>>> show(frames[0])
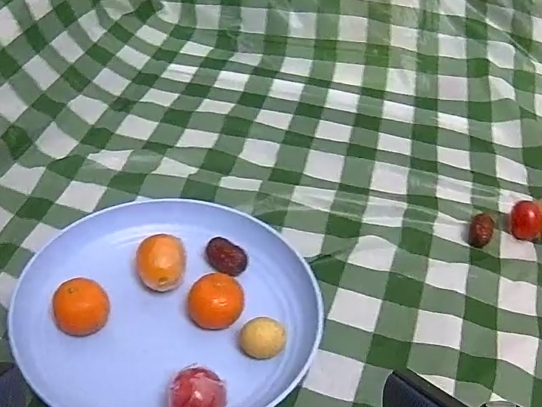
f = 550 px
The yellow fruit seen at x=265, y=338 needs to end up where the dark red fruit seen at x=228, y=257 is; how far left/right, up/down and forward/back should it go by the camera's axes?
21 mm to the left; 48 mm up; 55 mm forward
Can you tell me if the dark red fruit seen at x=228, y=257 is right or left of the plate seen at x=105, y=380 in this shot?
right
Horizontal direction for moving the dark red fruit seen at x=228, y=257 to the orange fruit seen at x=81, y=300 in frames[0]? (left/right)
left
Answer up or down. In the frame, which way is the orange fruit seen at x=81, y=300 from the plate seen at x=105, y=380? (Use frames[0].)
up
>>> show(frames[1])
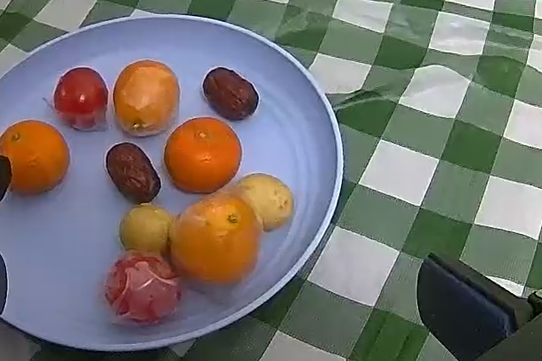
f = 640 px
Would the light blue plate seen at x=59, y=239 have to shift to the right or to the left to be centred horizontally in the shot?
right
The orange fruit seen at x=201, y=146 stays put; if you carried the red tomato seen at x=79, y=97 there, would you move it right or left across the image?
right
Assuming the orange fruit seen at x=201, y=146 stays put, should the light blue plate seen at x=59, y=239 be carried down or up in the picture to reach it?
up
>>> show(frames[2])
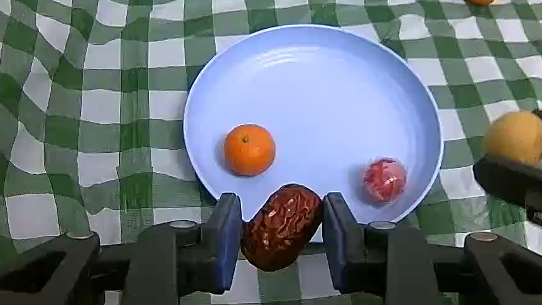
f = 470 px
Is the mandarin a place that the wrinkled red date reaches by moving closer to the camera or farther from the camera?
farther
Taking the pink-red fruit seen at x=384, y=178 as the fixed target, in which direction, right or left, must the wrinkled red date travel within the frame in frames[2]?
right
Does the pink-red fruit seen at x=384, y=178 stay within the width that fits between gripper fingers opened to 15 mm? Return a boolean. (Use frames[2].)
false
